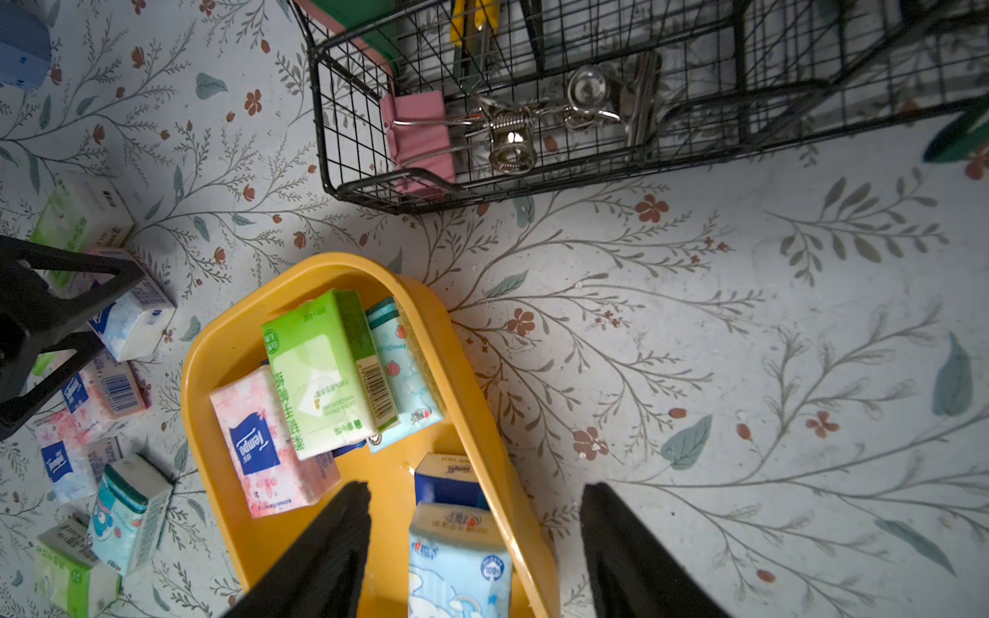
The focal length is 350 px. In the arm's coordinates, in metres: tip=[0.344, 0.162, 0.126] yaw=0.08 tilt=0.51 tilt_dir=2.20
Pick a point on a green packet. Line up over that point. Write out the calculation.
Green packet: pixel (331, 384)
Spot straight below the gripper: (538, 385)
Offset right in the picture ≈ -0.099 m
Offset up in the picture ≈ 0.008 m
Picture right, in the arm's axes = (cos(yaw), sin(yaw)) = (cos(0.08), sin(0.08)) = (0.997, 0.080)
Picture up, in the arm's axes = (-sin(yaw), cos(yaw)) = (-0.080, 0.997)
Move = offset right · picture right + offset up · picture up = -0.099 · (0.997, 0.080) + 0.008 · (-0.080, 0.997) = (-0.099, 0.000) m
Goal = tip + move = (0.344, 0.162) + (-0.099, 0.000) = (0.245, 0.162) m
Distance to move = √((-0.099)² + 0.000²) = 0.099 m
Lined up to begin with (within 0.02 m)? 0.099 ≥ 0.02, so no
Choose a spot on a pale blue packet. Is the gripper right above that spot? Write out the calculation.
Pale blue packet: pixel (407, 372)
Spot straight below the gripper: (538, 385)
Offset right in the picture ≈ -0.073 m
Offset up in the picture ≈ 0.009 m
Picture right, in the arm's axes = (cos(yaw), sin(yaw)) = (cos(0.08), sin(0.08)) = (0.997, 0.080)
Picture up, in the arm's axes = (-sin(yaw), cos(yaw)) = (-0.080, 0.997)
Move = offset right · picture right + offset up · picture up = -0.073 · (0.997, 0.080) + 0.009 · (-0.080, 0.997) = (-0.074, 0.003) m
Goal = tip + move = (0.344, 0.162) + (-0.074, 0.003) = (0.270, 0.165) m
Distance to move = √((-0.074)² + 0.003²) = 0.074 m
Lined up (within 0.02 m)? 0.074 ≥ 0.02, so no
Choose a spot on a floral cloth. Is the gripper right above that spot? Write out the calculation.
Floral cloth: pixel (736, 314)
Spot straight below the gripper: (538, 385)
Offset right in the picture ≈ 0.103 m
Offset up in the picture ≈ 0.043 m
Picture right, in the arm's axes = (cos(yaw), sin(yaw)) = (cos(0.08), sin(0.08)) = (0.997, 0.080)
Picture up, in the arm's axes = (-sin(yaw), cos(yaw)) = (-0.080, 0.997)
Move = offset right · picture right + offset up · picture up = 0.103 · (0.997, 0.080) + 0.043 · (-0.080, 0.997) = (0.099, 0.051) m
Goal = tip + move = (0.344, 0.162) + (0.099, 0.051) = (0.443, 0.213) m
Distance to move = √(0.099² + 0.051²) = 0.111 m
Lined up (within 0.02 m)? 0.111 ≥ 0.02, so no
